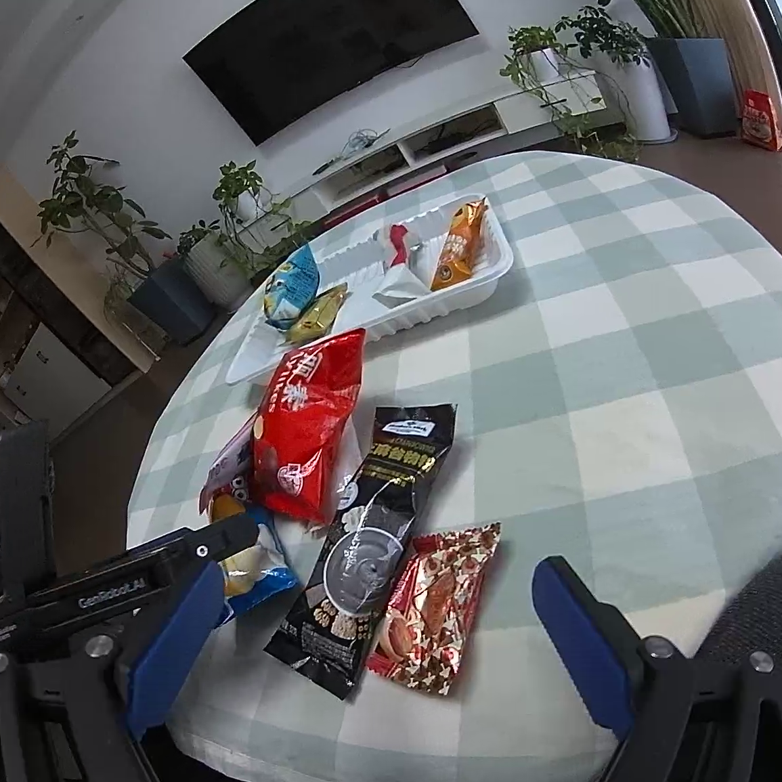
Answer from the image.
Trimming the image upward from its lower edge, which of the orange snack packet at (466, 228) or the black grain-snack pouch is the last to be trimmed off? the orange snack packet
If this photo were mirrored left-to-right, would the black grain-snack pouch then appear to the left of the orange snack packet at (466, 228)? no
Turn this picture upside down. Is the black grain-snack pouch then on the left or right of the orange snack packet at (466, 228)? right
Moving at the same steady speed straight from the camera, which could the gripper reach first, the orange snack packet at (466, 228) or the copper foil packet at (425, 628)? the copper foil packet
